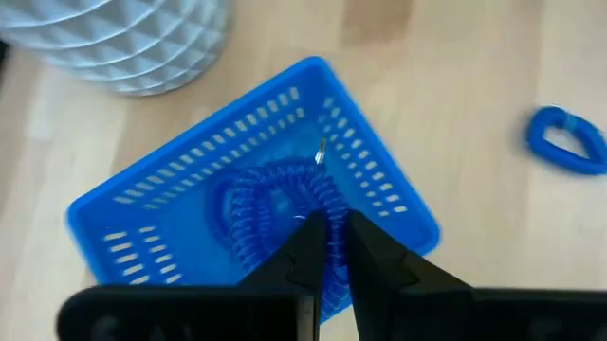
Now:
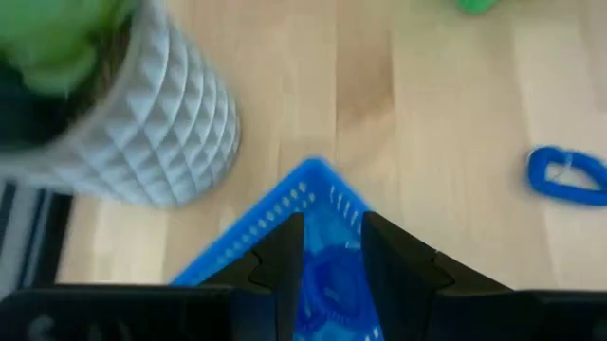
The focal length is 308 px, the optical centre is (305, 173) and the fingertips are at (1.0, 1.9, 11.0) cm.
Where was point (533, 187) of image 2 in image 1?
[529, 145]
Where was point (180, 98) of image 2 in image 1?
out of view
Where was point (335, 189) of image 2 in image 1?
[332, 103]
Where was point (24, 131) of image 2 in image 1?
out of view
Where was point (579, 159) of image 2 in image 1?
[579, 124]
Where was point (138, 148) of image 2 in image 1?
out of view
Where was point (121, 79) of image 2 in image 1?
out of view
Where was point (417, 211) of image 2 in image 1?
[409, 148]
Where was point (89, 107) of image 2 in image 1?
out of view
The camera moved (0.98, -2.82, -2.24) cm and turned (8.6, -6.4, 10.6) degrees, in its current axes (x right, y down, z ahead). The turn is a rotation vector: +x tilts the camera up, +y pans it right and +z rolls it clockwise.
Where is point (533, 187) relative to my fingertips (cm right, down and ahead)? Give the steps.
Match in image 1: (529, 145)
Lens distortion: small
Corrected for the turn = (529, 145) rotated by (-8.6, 6.4, -10.6) degrees = (577, 143)
Disparity in x = 577 − 533 = 44 px
Pixels from centre = 577 − 305 = 272 px
Depth = (focal length × move right − pixels from centre × move ahead) ÷ disparity = (308 × 0.98 − 272 × (-2.24)) ÷ 44 = (301.84 − (-609.28)) ÷ 44 = 911.12 ÷ 44 = 20.7 cm
Right of the camera ≈ 15.5 cm
Down from the camera ≈ 0.9 cm
Offset = (right, down, depth) − fingertips = (15.5, 0.9, 20.7) − (1.0, 1.9, 11.0) = (14.5, -1.0, 9.7) cm
Between the fingers? no
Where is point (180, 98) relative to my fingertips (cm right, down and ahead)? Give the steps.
Match in image 1: out of view, so can't triangulate
Estimated depth ≈ 17.5 cm
Right of the camera = (x − centre x) × depth ÷ focal length = (180 − 305) × 17.5 ÷ 308 = -7.1 cm
Down from the camera = (y − centre y) × depth ÷ focal length = (98 − 173) × 17.5 ÷ 308 = -4.3 cm
Offset = (right, down, depth) − fingertips = (-7.1, -4.3, 17.5) − (1.0, 1.9, 11.0) = (-8.1, -6.2, 6.5) cm
Between the fingers? no
